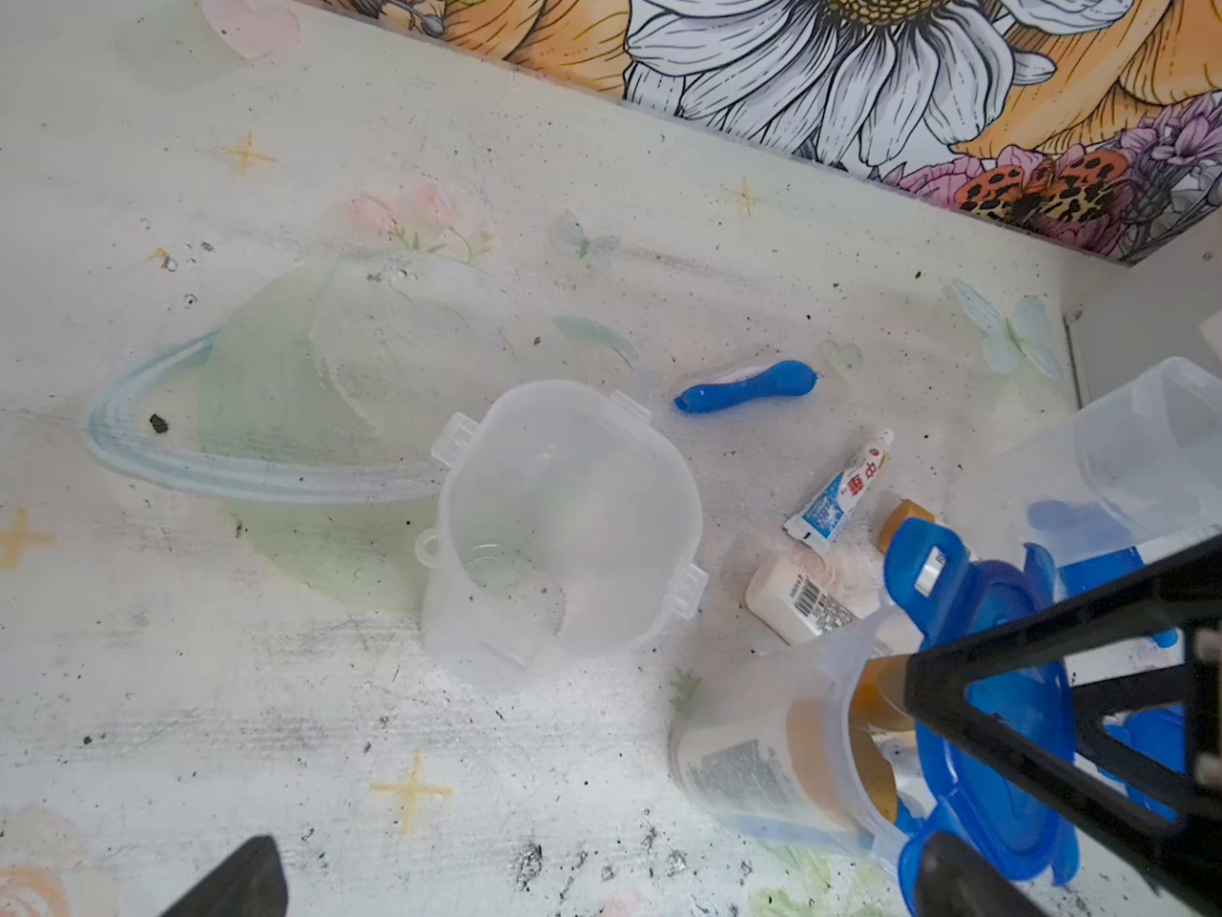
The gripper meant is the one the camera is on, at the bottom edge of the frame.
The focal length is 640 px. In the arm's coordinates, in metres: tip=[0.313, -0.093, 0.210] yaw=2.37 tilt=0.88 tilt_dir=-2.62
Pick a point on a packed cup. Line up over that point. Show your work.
Packed cup: at (763, 760)
Going straight down, the gripper lands at: (460, 812)
Offset right in the image ~ 0.097 m
Offset up in the image ~ 0.018 m
Image right, in the arm's axes = (cos(yaw), sin(yaw)) = (cos(2.37), sin(2.37)) = (-0.717, 0.697)
Image up, in the arm's axes = (-sin(yaw), cos(yaw)) = (-0.697, -0.717)
Move = offset right * image right + offset up * image up = 0.097 * (-0.717, 0.697) + 0.018 * (-0.697, -0.717) = (-0.082, 0.055) m
New position = tip + move = (0.313, -0.093) + (-0.082, 0.055) = (0.231, -0.038) m
Length of the move = sqrt((-0.082)**2 + 0.055**2) = 0.099 m
Lined up before moving (within 0.02 m)? 0.099 >= 0.02, so no
